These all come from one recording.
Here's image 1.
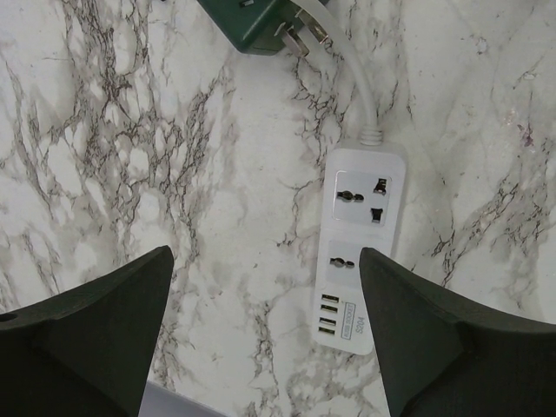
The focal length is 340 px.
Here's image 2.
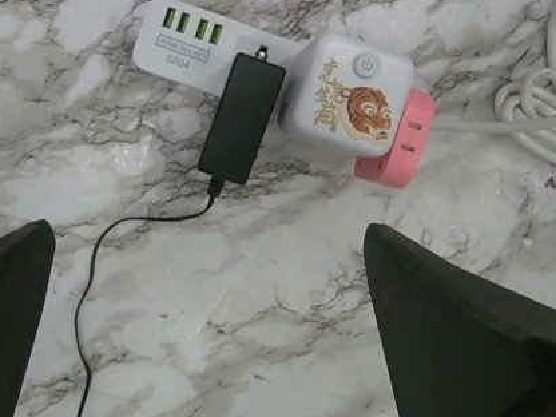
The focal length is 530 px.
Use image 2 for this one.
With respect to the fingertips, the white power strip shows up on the left side of the frame.
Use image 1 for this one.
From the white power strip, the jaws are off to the left as seen in the photo.
